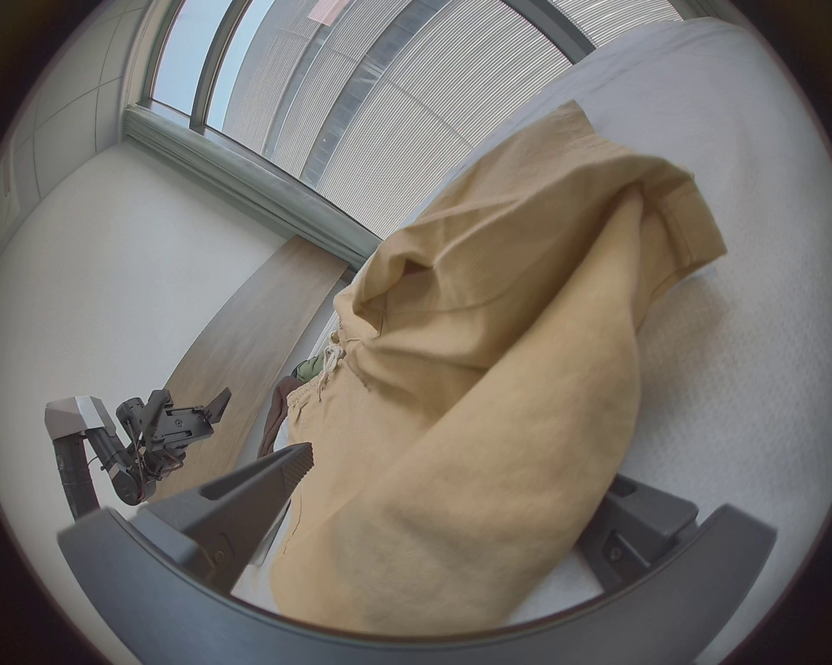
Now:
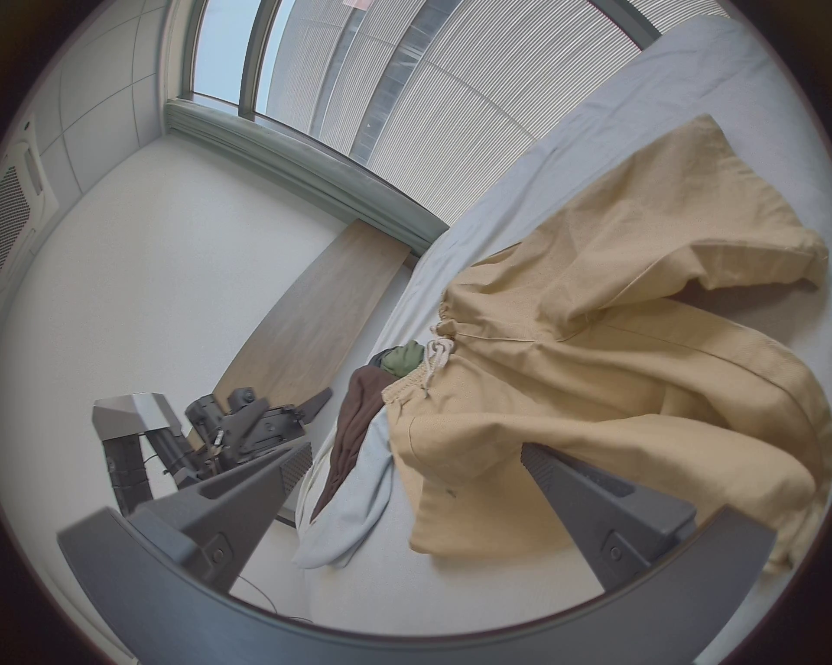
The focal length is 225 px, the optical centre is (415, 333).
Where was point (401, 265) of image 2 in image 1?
[338, 280]
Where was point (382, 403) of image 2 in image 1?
[287, 407]
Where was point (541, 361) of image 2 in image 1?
[365, 355]
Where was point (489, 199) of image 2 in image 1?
[413, 215]
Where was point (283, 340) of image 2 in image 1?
[218, 356]
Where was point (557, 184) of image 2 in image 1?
hidden
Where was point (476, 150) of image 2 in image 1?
[407, 169]
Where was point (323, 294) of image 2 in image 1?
[258, 309]
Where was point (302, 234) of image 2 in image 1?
[241, 249]
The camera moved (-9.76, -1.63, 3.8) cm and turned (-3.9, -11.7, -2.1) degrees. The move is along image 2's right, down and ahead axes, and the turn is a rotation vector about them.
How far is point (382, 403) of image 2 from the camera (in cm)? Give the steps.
Match in image 1: (287, 407)
Lens distortion: too large to triangulate
Depth by eye ≈ 38.7 cm
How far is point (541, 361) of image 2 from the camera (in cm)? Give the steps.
Match in image 1: (365, 355)
Lens distortion: too large to triangulate
Depth by eye ≈ 15.3 cm
